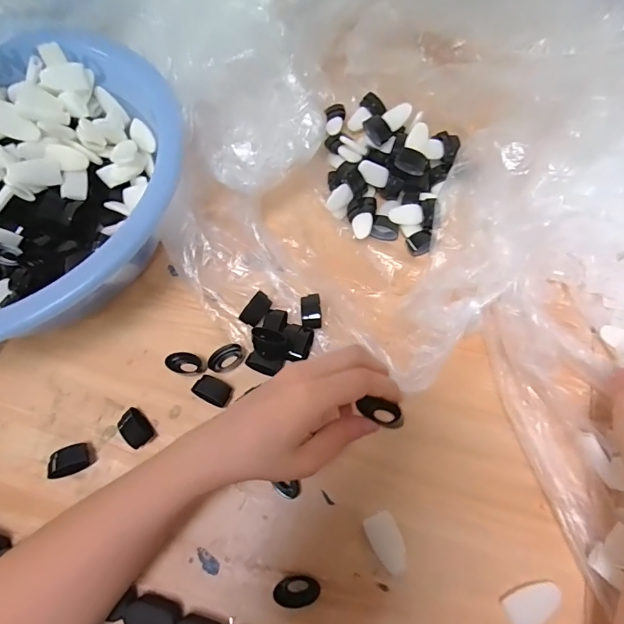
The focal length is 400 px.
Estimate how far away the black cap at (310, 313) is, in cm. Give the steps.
Edges: (309, 294), (313, 329)
Actual size ≈ 3.3 cm
Size in the image = √((313 - 309)² + (329 - 294)²) = 35 px
Depth = focal length · actual size / size in the image = 400 · 3.3 / 35 = 37.7 cm
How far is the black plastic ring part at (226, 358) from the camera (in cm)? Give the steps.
Edges: (208, 368), (245, 349)
Actual size ≈ 3.8 cm
Size in the image = √((245 - 208)² + (368 - 349)²) = 42 px
Depth = focal length · actual size / size in the image = 400 · 3.8 / 42 = 36.2 cm
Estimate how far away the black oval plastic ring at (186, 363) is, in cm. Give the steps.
Edges: (164, 363), (203, 363)
Actual size ≈ 3.6 cm
Size in the image = 203 - 164 = 39 px
Depth = focal length · actual size / size in the image = 400 · 3.6 / 39 = 36.9 cm
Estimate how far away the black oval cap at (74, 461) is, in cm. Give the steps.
Edges: (47, 469), (95, 452)
Actual size ≈ 4.3 cm
Size in the image = √((95 - 47)² + (469 - 452)²) = 51 px
Depth = focal length · actual size / size in the image = 400 · 4.3 / 51 = 33.7 cm
